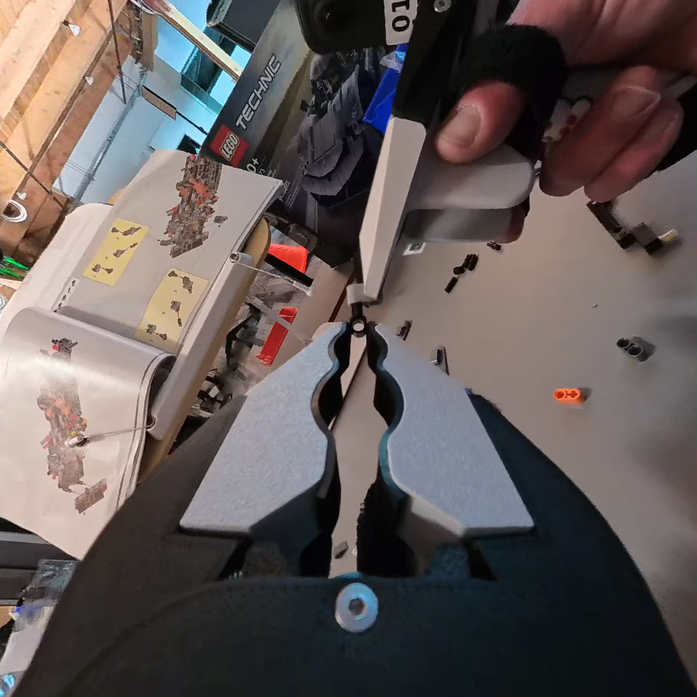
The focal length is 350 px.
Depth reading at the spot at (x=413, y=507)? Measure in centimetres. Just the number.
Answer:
6.6
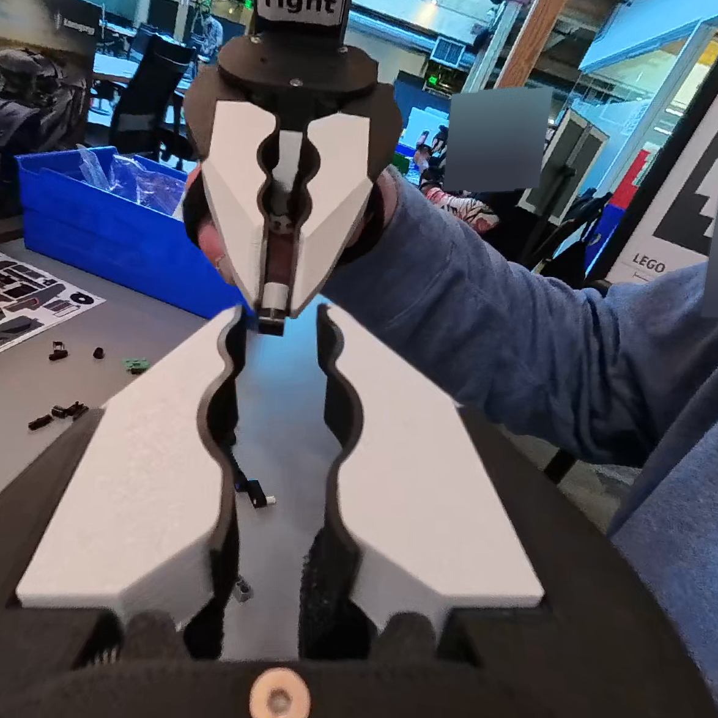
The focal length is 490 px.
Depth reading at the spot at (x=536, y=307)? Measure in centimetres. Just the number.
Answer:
38.8
